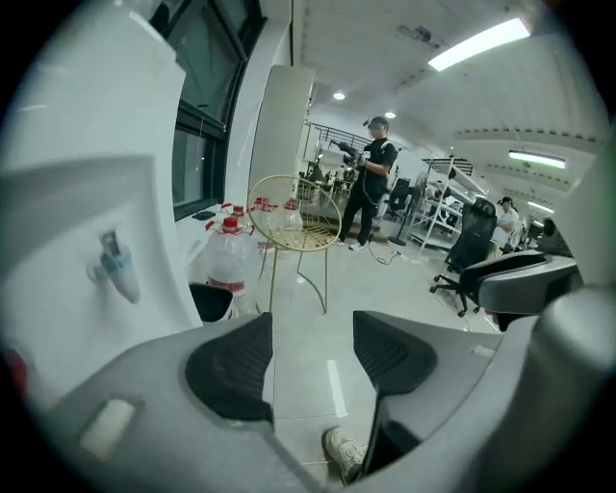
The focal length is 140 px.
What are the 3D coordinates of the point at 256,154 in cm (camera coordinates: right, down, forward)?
(-49.9, -84.5, 118.2)

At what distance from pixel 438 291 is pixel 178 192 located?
2.69m

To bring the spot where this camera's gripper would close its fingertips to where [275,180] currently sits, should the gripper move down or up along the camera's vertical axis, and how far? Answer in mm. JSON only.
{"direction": "up", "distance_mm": 674}

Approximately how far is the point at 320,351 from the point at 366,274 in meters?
0.94

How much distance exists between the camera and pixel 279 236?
0.81 m

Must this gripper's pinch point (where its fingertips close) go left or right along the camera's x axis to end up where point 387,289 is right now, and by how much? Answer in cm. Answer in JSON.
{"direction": "right", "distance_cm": 70.3}

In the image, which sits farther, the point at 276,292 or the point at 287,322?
the point at 276,292

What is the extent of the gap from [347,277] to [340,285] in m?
0.16

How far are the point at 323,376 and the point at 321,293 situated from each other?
0.57 metres

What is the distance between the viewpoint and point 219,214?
1043 mm

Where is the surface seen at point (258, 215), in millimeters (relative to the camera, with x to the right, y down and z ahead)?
(-373, -218, 1005)

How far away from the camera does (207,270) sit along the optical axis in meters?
0.60

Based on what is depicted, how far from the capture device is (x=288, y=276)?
1.14 m

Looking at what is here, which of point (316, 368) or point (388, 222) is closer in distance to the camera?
point (316, 368)

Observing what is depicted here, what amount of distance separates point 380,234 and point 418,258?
79.2cm

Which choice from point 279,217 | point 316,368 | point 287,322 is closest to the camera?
point 316,368

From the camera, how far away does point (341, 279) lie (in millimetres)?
1246

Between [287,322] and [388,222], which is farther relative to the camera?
[388,222]

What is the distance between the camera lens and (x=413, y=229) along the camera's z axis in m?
3.15

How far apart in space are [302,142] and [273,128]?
39.6 cm

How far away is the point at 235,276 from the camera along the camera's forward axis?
0.62 meters

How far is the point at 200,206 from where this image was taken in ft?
3.34

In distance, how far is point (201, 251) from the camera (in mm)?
686

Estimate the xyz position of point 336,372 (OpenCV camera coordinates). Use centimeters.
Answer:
(12.2, 59.5, 55.2)

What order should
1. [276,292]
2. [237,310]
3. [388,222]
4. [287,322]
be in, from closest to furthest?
[237,310] < [287,322] < [276,292] < [388,222]

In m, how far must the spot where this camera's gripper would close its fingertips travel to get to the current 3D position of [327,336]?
0.77

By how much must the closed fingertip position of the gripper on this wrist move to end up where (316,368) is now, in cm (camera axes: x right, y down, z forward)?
(1.9, 51.9, 45.1)
